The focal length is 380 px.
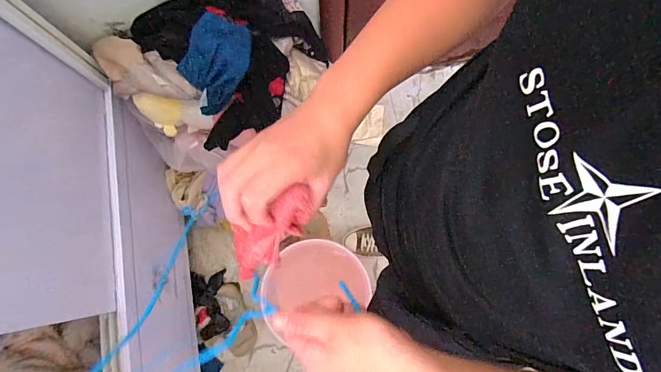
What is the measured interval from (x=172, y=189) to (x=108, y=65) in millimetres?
437

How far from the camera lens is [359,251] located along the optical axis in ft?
4.449

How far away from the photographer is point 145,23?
0.907 m

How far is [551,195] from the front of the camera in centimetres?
22.2

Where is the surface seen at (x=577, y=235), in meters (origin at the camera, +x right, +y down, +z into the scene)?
(0.147, 0.030, 0.222)

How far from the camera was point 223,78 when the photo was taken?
0.860 metres

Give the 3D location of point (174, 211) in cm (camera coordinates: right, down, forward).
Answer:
(-50.5, 8.1, 123.3)

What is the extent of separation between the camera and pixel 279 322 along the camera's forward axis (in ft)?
1.158

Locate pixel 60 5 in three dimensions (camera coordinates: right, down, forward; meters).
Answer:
(-0.587, -0.391, 0.820)

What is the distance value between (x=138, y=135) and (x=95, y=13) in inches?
13.44

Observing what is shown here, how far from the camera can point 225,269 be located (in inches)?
53.81

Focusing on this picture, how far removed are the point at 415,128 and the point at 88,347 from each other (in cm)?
111.7

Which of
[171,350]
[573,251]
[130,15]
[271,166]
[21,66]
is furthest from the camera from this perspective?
[171,350]

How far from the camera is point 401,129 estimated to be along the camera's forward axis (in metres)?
0.466

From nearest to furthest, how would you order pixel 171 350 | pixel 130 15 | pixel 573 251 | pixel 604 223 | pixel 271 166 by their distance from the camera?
pixel 604 223
pixel 573 251
pixel 271 166
pixel 130 15
pixel 171 350

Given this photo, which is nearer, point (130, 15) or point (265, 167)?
point (265, 167)

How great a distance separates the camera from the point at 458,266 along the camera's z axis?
414 millimetres

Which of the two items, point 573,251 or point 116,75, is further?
point 116,75

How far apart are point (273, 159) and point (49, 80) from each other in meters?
0.795

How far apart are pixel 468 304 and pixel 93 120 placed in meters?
1.002

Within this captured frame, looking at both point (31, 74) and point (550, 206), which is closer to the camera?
point (550, 206)

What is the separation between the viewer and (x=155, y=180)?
3.892 feet

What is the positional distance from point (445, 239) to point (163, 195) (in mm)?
1026
